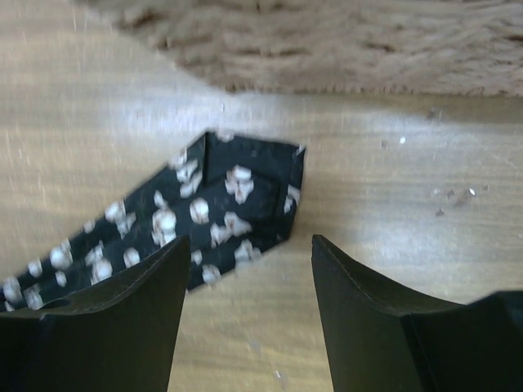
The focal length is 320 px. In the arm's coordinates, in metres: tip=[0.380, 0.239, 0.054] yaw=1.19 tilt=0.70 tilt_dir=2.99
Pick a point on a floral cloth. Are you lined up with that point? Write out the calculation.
Floral cloth: pixel (225, 193)
Spot straight below the gripper: (264, 220)
Offset right in the image ≈ -0.022 m
Offset up in the image ≈ 0.015 m
Image right, in the arm's axes = (cos(yaw), sin(yaw)) = (cos(1.19), sin(1.19)) = (0.372, 0.928)
Image up, in the arm's axes = (-sin(yaw), cos(yaw)) = (-0.928, 0.372)
Move = offset right × image right + offset up × image up = -0.022 × (0.372, 0.928) + 0.015 × (-0.928, 0.372) = (-0.022, -0.015) m
New position = tip + move = (0.380, 0.239) + (-0.022, -0.015) = (0.358, 0.224) m
Distance to move = √((-0.022)² + (-0.015)²) = 0.027 m
Lined up (within 0.02 m)? 0.027 ≥ 0.02, so no
